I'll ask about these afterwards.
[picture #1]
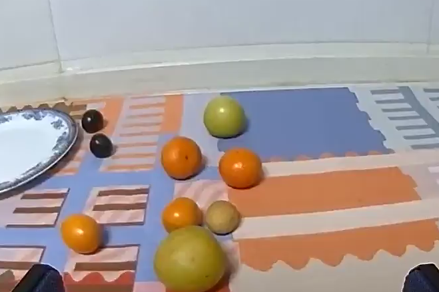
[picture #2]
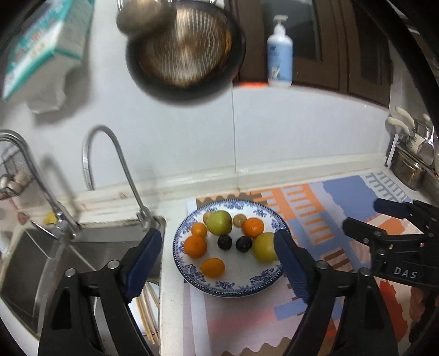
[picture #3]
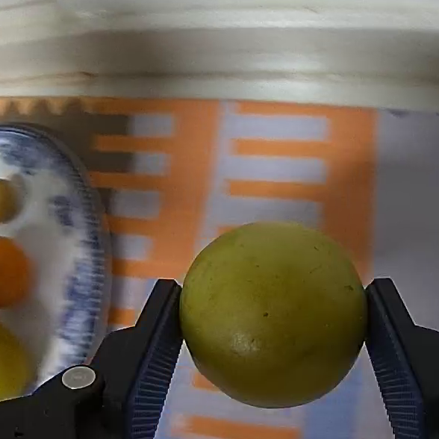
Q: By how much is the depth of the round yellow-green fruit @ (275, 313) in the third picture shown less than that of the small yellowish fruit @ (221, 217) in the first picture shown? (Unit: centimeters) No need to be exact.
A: 23 centimeters
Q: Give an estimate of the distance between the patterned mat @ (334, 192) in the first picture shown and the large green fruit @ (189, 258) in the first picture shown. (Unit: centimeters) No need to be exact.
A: 17 centimeters
